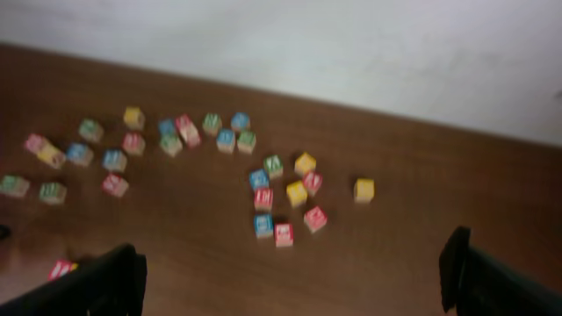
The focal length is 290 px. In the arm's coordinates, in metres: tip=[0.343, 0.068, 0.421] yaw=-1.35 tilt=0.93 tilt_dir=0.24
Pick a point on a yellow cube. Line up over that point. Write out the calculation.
Yellow cube: pixel (297, 194)
Where the gripper would land: (282, 302)
Offset right in the image ≈ 0.026 m
Offset up in the image ≈ 0.180 m
Image right, in the arm's axes = (cos(yaw), sin(yaw)) = (cos(-1.35), sin(-1.35)) = (0.219, -0.976)
Image up, in the arm's axes = (-sin(yaw), cos(yaw)) = (0.976, 0.219)
Move = offset right × image right + offset up × image up = 0.026 × (0.219, -0.976) + 0.180 × (0.976, 0.219) = (0.181, 0.014) m
Goal = tip + move = (0.343, 0.068) + (0.181, 0.014) = (0.524, 0.082) m
Distance to move = √(0.181² + 0.014²) = 0.182 m
Lined up already (within 0.02 m)? 0.182 ≥ 0.02, so no
